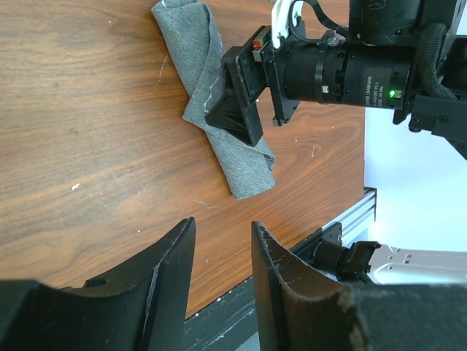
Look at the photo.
- the cloth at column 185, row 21 left or right of hand: left
- fingertip advance needed to reach the cloth (mm): 240
